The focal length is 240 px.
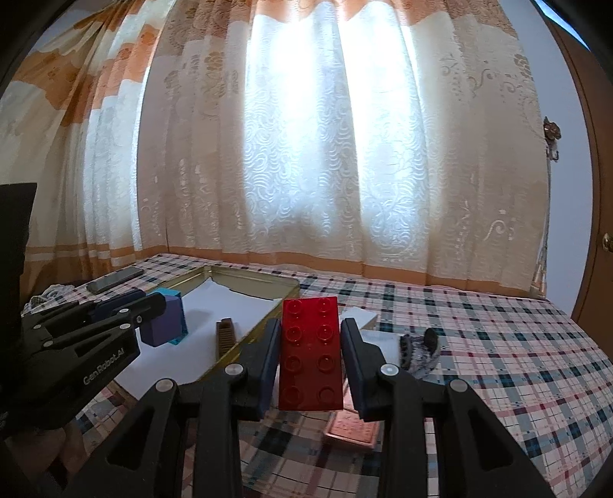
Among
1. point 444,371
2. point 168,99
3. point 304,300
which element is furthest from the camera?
point 168,99

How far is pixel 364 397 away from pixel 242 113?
1.924 feet

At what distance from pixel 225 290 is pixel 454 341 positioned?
391 mm

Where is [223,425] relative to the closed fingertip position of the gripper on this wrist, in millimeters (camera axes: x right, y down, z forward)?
(-25, 9, -78)

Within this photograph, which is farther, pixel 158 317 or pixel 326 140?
pixel 326 140

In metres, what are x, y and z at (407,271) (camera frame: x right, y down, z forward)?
(0.215, 0.015, 0.488)

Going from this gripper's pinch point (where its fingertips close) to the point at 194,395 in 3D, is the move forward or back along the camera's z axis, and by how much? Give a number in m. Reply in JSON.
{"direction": "back", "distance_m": 0.064}

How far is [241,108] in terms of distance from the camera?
45.4 centimetres

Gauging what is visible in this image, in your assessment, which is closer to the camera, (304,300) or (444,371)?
(304,300)

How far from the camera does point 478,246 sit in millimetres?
417

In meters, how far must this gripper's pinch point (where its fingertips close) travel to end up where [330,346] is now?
0.022

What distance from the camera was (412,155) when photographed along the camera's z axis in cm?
39.7

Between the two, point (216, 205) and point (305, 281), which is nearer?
point (305, 281)

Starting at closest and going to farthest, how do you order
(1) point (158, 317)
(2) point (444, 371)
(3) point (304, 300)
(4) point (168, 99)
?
(3) point (304, 300) → (1) point (158, 317) → (2) point (444, 371) → (4) point (168, 99)

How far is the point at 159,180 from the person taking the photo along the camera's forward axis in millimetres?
587

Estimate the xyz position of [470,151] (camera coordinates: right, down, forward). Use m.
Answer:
(0.330, -0.231, 0.359)

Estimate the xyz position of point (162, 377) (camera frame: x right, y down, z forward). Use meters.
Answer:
(-0.158, 0.122, 0.196)

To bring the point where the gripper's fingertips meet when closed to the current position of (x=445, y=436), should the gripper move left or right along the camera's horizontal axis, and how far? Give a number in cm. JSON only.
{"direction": "right", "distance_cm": 4.1}

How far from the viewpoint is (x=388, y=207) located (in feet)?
1.486

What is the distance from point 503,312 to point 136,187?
3.382ft

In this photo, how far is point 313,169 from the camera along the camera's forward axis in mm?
489

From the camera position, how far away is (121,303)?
137 mm

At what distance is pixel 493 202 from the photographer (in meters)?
0.371

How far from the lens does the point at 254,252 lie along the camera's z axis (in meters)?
0.581

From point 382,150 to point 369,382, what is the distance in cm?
45.6

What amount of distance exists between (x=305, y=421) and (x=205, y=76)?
0.770 m

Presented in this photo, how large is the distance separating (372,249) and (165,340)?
0.436 m
